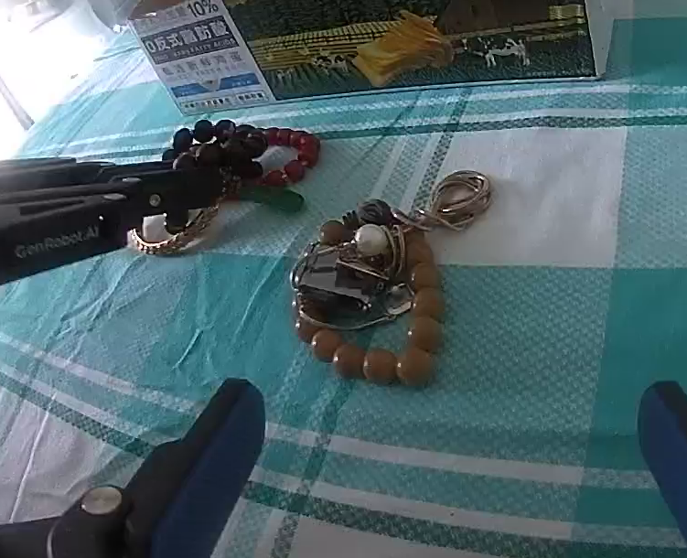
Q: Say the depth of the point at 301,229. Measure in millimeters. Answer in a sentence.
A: Looking through the camera, the point at 301,229 is about 242mm away.
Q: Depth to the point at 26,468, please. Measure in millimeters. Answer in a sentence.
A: The camera is separated from the point at 26,468 by 220mm.
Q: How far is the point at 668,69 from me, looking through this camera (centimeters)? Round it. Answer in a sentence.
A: The point at 668,69 has a depth from the camera of 22cm.
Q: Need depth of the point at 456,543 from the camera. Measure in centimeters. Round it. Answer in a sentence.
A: The camera sees the point at 456,543 at a depth of 14cm.
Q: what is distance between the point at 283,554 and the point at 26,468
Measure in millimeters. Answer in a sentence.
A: The 3D distance between the point at 283,554 and the point at 26,468 comes to 143mm.
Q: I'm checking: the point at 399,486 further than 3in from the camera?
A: yes
